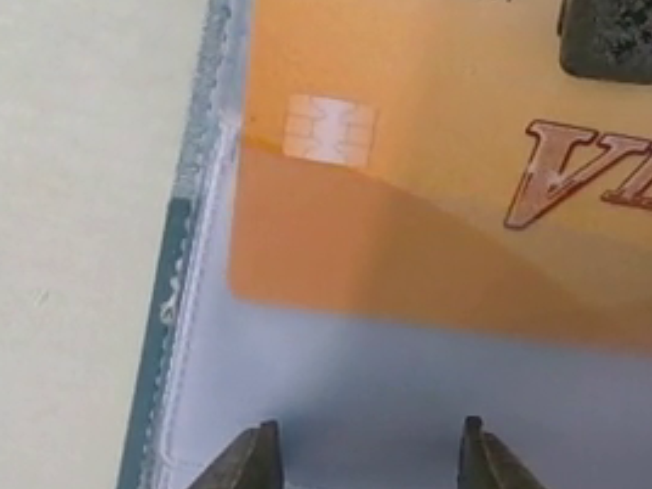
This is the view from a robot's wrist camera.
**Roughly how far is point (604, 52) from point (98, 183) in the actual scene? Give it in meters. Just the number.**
0.071

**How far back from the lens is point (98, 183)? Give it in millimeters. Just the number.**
148

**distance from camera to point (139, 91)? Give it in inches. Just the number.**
5.7

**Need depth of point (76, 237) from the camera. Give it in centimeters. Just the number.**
15.1

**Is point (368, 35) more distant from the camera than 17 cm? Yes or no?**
no

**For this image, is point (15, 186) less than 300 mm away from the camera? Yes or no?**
yes

